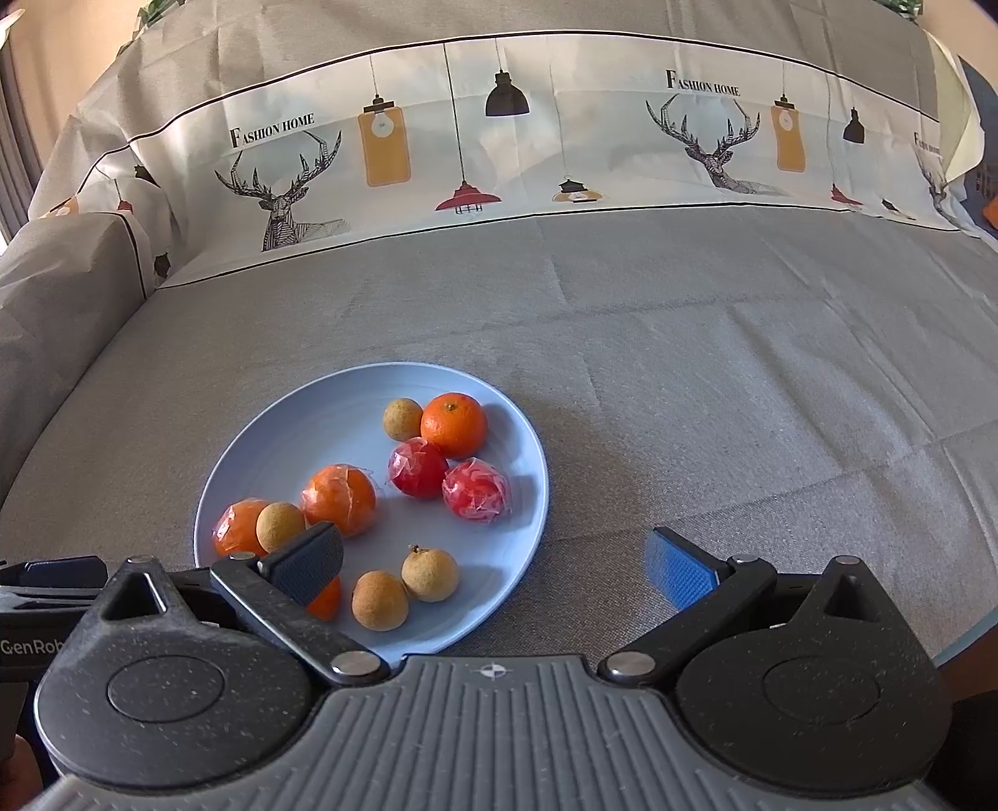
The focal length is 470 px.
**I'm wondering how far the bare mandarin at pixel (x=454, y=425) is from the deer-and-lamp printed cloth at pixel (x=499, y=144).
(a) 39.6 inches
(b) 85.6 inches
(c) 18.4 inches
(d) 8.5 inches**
(c) 18.4 inches

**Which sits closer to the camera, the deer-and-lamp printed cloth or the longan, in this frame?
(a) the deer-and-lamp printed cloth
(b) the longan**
(b) the longan

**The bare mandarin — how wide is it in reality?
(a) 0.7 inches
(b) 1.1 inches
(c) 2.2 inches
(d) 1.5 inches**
(d) 1.5 inches

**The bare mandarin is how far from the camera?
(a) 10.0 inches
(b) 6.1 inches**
(a) 10.0 inches

